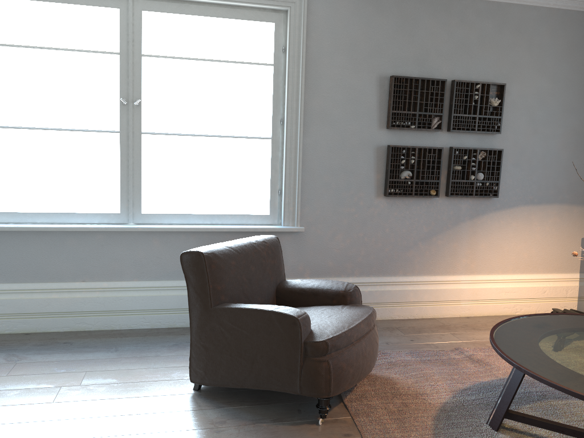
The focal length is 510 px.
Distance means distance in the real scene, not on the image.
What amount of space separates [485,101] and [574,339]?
7.93 ft

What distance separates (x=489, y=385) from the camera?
2908mm

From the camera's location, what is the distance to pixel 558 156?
445cm

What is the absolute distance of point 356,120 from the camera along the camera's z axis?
402cm

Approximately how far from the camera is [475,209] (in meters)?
4.33

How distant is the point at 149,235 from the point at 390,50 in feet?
7.78

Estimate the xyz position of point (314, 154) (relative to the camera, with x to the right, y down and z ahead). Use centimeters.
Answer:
(18, -48, 398)

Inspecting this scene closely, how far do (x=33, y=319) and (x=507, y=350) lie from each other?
3.14 meters

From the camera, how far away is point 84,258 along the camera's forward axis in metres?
3.70

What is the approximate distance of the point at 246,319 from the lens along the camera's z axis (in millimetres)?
2548

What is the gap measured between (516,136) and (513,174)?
33 cm

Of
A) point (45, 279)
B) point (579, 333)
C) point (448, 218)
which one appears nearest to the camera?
point (579, 333)

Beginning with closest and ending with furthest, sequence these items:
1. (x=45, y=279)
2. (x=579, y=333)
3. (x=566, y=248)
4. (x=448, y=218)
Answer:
(x=579, y=333)
(x=45, y=279)
(x=448, y=218)
(x=566, y=248)

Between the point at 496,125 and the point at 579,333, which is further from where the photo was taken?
the point at 496,125

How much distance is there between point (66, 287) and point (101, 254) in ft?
1.11

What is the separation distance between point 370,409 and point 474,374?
852 mm

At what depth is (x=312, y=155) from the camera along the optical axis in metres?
3.98

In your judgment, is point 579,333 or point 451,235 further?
point 451,235

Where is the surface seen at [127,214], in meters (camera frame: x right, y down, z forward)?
(-1.22, -0.01, 3.76)

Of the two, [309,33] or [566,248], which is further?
[566,248]

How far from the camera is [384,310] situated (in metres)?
4.20

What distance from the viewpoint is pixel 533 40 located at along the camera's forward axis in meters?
4.28

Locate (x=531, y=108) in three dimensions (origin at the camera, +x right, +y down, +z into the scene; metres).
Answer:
(2.06, -0.92, 4.34)
